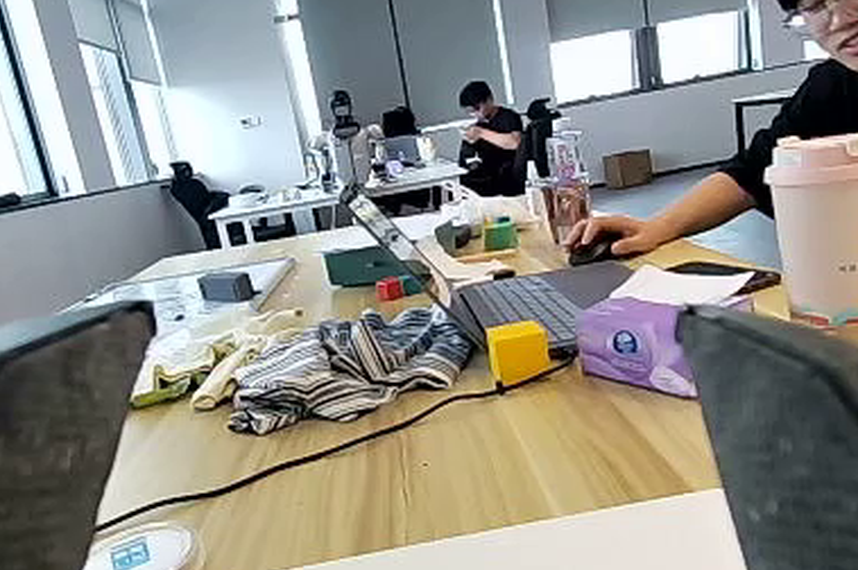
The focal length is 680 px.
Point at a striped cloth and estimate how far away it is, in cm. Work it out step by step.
Position in the image: (342, 367)
Edges: (234, 399), (463, 336)
Size in the image = √((463 - 234)² + (399 - 336)²) = 238 px
Actual size ≈ 25.0 cm
Depth = focal length · actual size / size in the image = 680 · 25.0 / 238 = 71.4 cm
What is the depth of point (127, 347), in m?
0.09
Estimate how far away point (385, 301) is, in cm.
100.9
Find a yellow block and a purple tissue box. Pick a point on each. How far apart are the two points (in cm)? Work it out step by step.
Yellow block: pixel (515, 344), depth ≈ 64.5 cm
Purple tissue box: pixel (625, 333), depth ≈ 60.1 cm
Gap in the image plane ≈ 9.1 cm
Depth gap = 64.5 - 60.1 = 4.4 cm
Distance = √(gap in the image plane² + depth gap²) = √(9.1² + 4.4²) = 10.1 cm
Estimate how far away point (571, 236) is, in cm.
106.3
